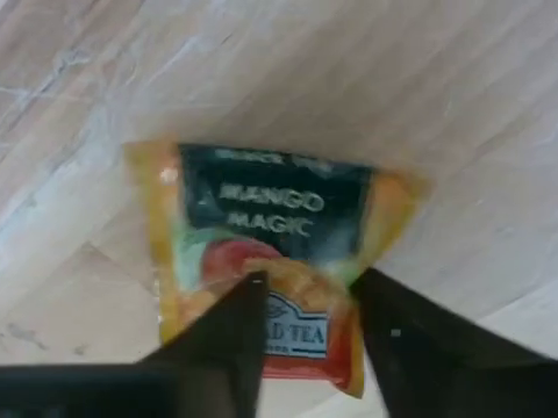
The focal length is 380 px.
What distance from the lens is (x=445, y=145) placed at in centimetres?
7.6

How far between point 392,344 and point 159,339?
2.34 inches

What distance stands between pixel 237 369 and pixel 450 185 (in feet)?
0.186

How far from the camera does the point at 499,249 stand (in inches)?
3.43

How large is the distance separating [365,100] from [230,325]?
5.0 cm

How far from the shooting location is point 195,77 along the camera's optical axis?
2.82 inches

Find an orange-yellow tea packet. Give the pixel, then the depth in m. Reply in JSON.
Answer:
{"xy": [271, 220], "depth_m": 0.081}

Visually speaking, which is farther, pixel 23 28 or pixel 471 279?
pixel 471 279

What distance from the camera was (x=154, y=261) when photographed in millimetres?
89

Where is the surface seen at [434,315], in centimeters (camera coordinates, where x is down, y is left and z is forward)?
(2.1, -3.0, 7.3)

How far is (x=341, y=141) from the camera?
76 mm

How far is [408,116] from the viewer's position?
0.242 feet

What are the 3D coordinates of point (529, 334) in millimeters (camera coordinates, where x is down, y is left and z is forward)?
(33, -66, 99)

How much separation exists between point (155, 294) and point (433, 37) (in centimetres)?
8.3

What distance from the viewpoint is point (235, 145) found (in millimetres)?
77

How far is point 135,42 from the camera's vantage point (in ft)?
0.226
